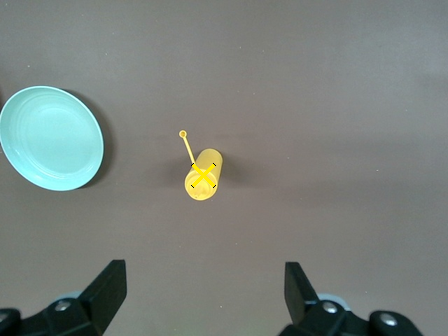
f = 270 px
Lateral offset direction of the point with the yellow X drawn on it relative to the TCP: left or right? left
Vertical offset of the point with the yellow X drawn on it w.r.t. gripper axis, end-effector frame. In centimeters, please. up by 2.5
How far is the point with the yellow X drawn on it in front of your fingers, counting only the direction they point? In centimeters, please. 22.2
